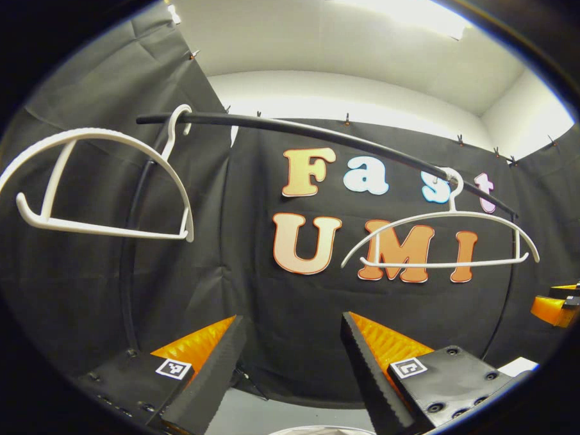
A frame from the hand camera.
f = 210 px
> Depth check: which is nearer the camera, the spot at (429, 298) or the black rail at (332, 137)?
black rail at (332, 137)
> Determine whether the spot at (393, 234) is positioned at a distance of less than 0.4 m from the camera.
no
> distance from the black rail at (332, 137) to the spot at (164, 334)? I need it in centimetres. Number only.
98
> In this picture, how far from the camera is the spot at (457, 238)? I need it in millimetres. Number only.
792
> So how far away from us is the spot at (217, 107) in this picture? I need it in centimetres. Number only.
92
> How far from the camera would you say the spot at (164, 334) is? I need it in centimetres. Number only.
62
